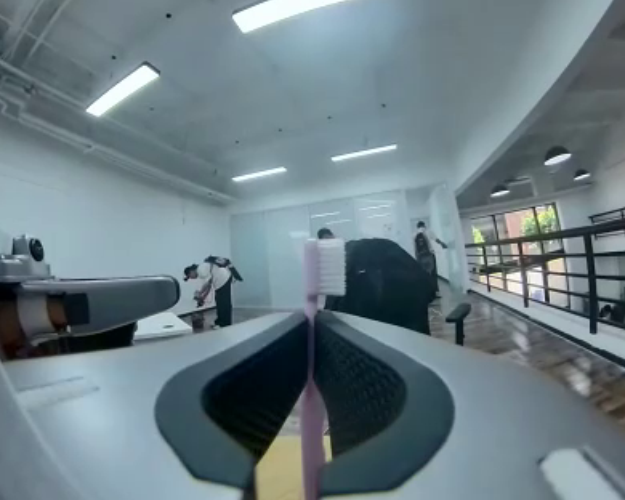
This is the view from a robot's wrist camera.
Question: please estimate depth for point x=223, y=364
Answer in a sentence.
Answer: The distance between the camera and point x=223, y=364 comes out to 0.07m.

Question: Depth estimate for point x=366, y=93, please. Answer in a sentence.
Answer: In camera coordinates, point x=366, y=93 has a depth of 3.09m.

Question: the depth at point x=274, y=36? Answer in a sentence.
Answer: Point x=274, y=36 is at a depth of 2.00m.

Question: How far from the camera would you say point x=151, y=100 is? Answer in a sentence.
Answer: The distance between the lens and point x=151, y=100 is 2.74m.

Question: how far away is point x=468, y=342 from the camera in this shot
Answer in a sentence.
Answer: Along the camera's viewing axis, point x=468, y=342 is 2.16m out.

